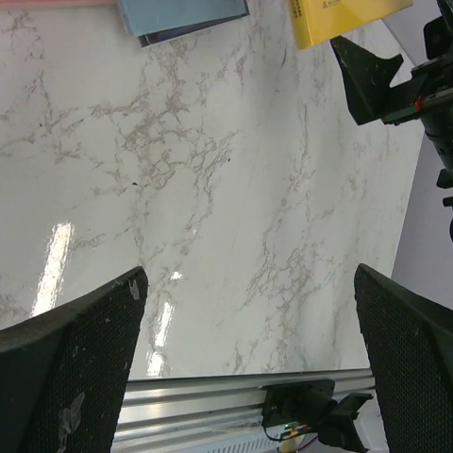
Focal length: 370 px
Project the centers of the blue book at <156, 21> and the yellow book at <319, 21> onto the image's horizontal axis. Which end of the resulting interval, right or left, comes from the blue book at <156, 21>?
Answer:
left
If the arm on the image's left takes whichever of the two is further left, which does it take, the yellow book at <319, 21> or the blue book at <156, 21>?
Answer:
the blue book
